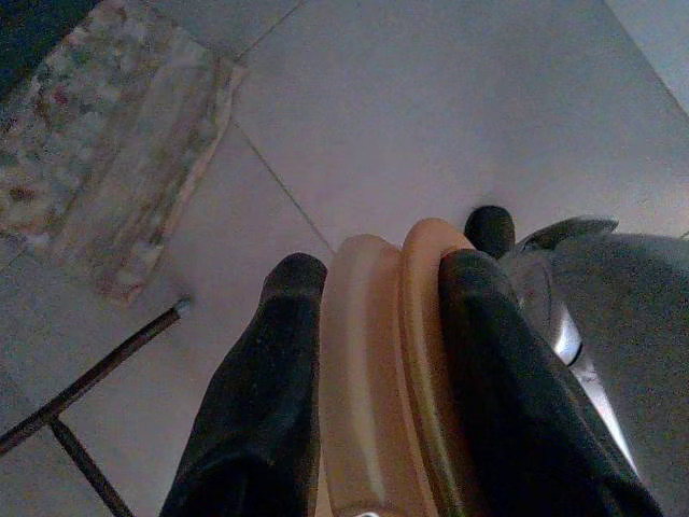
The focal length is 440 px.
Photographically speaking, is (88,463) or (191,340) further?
(191,340)

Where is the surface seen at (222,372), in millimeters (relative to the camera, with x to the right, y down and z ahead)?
(-19, 17, 63)

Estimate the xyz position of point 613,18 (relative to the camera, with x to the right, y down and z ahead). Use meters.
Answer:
(0.348, -0.316, 0.574)

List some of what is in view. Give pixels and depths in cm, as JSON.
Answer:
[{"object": "patterned rug", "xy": [109, 151], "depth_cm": 66.5}]

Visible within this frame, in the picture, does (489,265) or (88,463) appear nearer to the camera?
(489,265)

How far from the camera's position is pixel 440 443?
0.199 ft

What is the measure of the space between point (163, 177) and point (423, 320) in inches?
26.81

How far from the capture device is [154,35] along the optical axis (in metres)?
0.630

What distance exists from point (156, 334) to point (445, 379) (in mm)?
676

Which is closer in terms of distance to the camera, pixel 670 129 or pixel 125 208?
pixel 670 129

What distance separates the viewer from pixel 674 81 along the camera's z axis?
22.56 inches

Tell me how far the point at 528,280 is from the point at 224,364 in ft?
0.864

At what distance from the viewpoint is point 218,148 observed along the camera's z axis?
658mm

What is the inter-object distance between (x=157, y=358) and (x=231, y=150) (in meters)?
0.371

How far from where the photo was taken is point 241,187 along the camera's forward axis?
66.8cm

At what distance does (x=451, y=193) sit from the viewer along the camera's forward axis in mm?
639

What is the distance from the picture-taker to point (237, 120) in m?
0.649

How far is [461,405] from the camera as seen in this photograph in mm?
64
